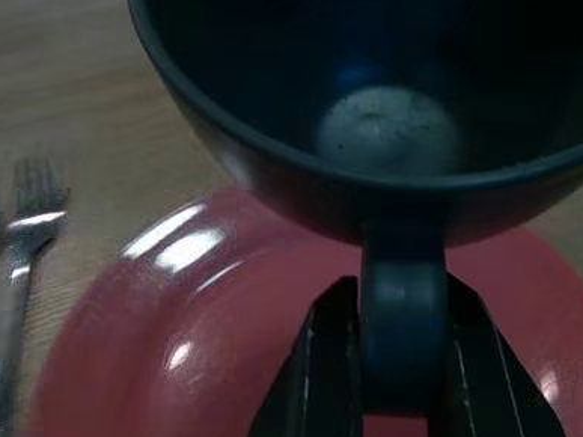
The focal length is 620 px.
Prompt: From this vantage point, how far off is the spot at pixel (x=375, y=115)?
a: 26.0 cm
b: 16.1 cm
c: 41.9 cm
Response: b

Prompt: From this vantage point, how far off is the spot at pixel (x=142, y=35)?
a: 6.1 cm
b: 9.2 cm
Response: b

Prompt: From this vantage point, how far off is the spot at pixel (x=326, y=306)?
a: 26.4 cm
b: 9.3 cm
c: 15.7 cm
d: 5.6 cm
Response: b

